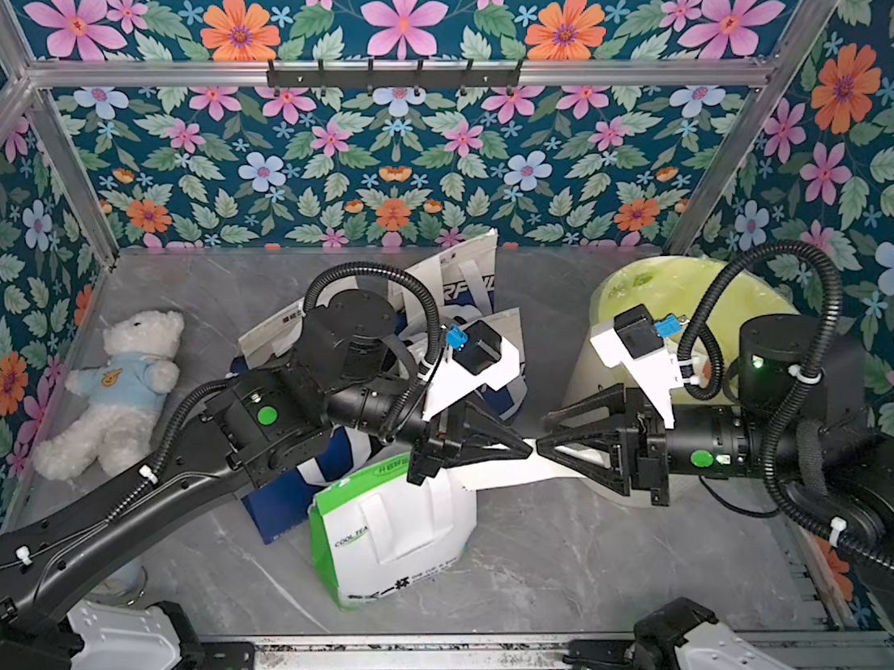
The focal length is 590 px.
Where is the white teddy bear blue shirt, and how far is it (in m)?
(110, 424), 0.915 m
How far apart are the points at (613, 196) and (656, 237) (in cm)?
16.7
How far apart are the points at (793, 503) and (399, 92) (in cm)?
80.6
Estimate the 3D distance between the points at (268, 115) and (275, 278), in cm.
32.3
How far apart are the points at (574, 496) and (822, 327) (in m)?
0.604
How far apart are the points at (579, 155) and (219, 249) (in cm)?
74.0
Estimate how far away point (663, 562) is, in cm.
84.6
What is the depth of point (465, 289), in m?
0.946
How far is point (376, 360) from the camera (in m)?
0.473
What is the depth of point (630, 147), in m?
1.078
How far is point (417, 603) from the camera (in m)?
0.812
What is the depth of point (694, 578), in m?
0.832
